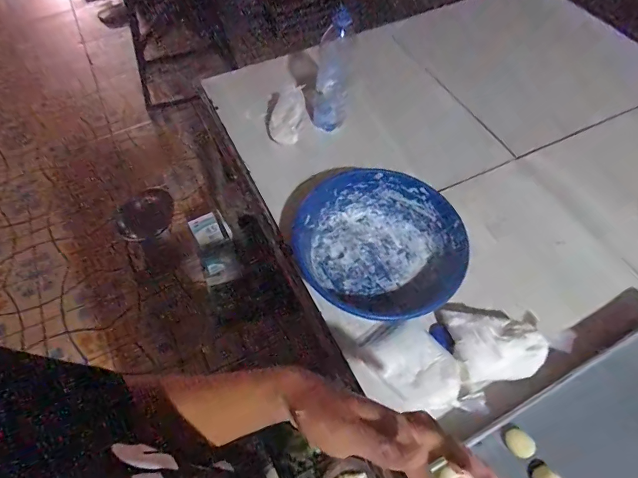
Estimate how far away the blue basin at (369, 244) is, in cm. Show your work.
Opposite edges: (290, 244), (469, 244)
Real size ≈ 29.1 cm
Size in the image = 469 - 290 = 179 px
Focal length ≈ 390 px
Distance = focal length · real size / size in the image = 390 · 29.1 / 179 = 63.4 cm
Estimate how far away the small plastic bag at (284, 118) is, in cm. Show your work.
Opposite edges: (299, 85), (280, 144)
Real size ≈ 12.3 cm
Size in the image = √((299 - 280)² + (144 - 85)²) = 62 px
Distance = focal length · real size / size in the image = 390 · 12.3 / 62 = 77.4 cm
